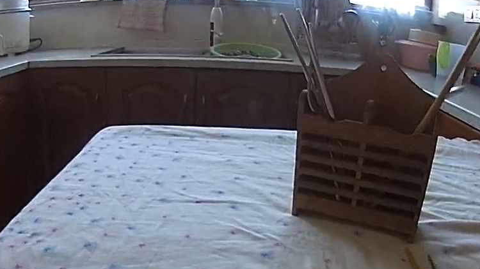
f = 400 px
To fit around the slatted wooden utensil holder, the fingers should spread 14.4 centimeters.
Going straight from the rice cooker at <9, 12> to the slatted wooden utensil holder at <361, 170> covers 185.2 centimeters.
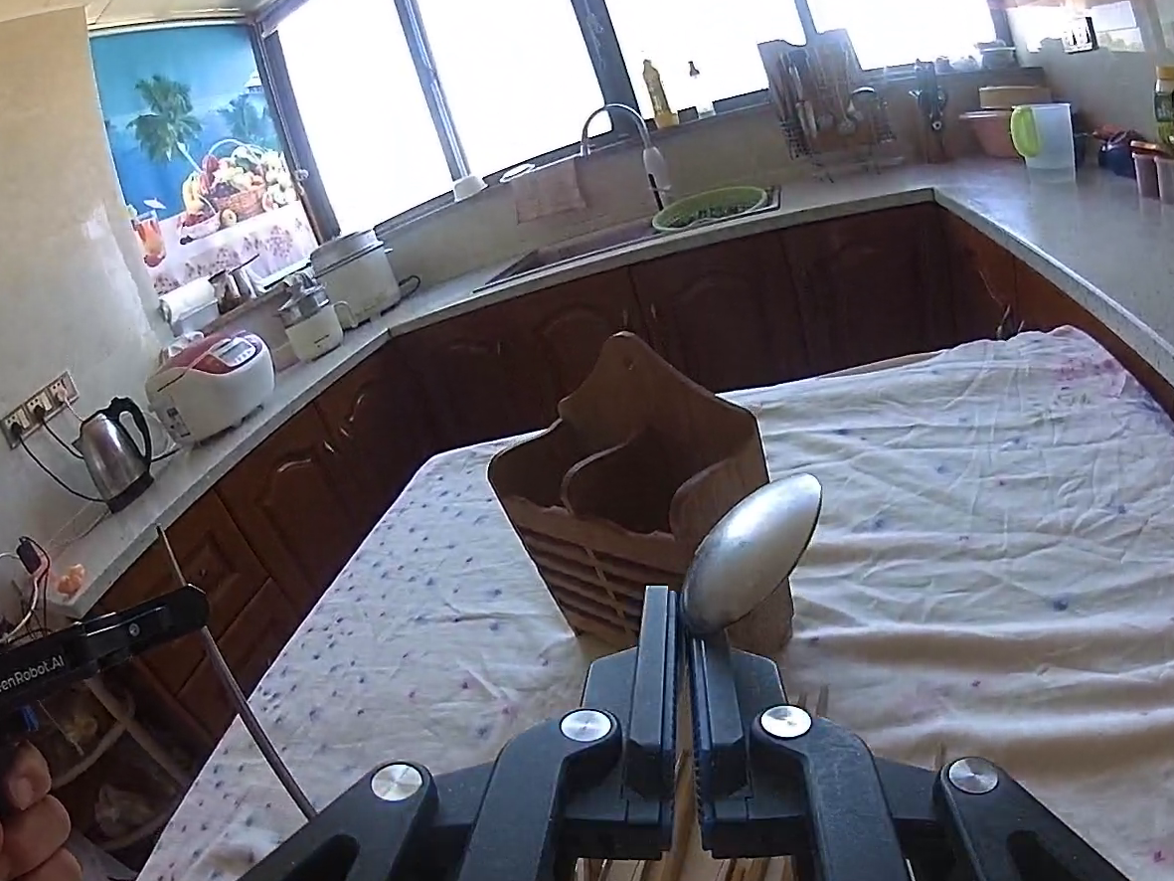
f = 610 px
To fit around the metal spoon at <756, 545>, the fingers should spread 1.7 centimeters.
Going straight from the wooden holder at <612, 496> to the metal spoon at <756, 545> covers 20.9 centimeters.
